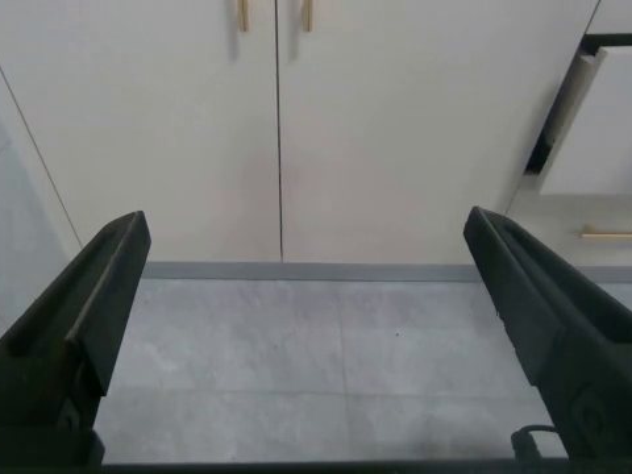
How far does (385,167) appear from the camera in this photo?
2.457 ft

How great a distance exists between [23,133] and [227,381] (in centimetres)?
57.9

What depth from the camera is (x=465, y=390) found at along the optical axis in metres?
0.826

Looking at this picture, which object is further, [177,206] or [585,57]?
[177,206]

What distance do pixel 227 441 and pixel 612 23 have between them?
858 mm

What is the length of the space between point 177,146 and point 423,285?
64.4 centimetres

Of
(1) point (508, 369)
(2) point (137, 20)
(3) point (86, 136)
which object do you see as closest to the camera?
(2) point (137, 20)

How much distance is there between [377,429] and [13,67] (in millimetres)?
841

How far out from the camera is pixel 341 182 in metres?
0.769

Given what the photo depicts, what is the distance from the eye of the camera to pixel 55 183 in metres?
0.753

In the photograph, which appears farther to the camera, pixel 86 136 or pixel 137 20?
pixel 86 136

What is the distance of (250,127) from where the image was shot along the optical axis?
27.01 inches

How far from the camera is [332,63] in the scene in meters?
0.619

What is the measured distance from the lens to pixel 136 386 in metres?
0.796

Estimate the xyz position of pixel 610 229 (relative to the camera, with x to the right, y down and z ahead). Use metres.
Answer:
(0.565, -0.014, 0.865)

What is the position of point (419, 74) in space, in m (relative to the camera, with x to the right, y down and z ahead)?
(0.148, -0.237, 0.636)

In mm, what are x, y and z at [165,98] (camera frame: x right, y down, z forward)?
(-236, -217, 645)

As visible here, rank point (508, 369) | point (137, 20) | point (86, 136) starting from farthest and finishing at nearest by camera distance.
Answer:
point (508, 369)
point (86, 136)
point (137, 20)

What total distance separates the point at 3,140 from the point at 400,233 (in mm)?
735

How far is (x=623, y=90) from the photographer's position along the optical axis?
667 mm

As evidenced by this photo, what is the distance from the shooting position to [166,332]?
900 millimetres

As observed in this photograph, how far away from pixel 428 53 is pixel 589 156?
1.133 feet
